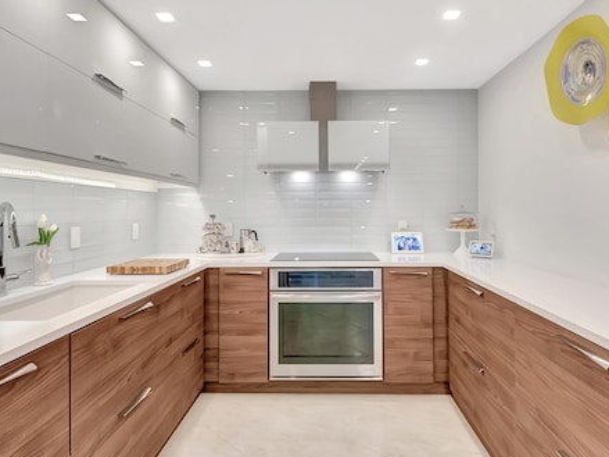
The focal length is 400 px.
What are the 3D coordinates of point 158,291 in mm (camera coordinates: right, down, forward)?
(-726, 308, 2094)

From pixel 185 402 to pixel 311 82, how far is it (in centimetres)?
244

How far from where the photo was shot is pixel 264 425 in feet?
8.16

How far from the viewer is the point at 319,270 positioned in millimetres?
2858

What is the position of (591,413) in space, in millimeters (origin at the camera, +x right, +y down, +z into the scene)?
(865, 552, 1201)

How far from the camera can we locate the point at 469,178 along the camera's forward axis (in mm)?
3412

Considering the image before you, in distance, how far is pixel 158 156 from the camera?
269cm

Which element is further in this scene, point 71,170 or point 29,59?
point 71,170

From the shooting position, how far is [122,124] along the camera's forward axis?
2.22 m

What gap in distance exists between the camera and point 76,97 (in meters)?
1.81

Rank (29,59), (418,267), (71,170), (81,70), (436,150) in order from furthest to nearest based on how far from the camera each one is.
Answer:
1. (436,150)
2. (418,267)
3. (71,170)
4. (81,70)
5. (29,59)

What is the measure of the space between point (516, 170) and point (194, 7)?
2233 mm

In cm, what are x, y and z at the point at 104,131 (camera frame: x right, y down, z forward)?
(-99, -49, 204)

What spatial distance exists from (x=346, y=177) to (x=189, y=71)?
4.90ft

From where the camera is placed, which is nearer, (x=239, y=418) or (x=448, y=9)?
(x=448, y=9)

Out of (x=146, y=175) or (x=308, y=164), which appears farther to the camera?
(x=308, y=164)

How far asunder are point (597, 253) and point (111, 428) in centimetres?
225

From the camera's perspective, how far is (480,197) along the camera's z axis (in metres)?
3.35

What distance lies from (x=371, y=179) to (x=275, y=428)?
203cm

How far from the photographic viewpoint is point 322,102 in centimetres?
318

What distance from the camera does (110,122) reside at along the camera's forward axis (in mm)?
2084

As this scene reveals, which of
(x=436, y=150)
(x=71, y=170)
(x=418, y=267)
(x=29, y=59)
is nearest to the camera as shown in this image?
(x=29, y=59)

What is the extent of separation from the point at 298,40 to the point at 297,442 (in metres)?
2.32
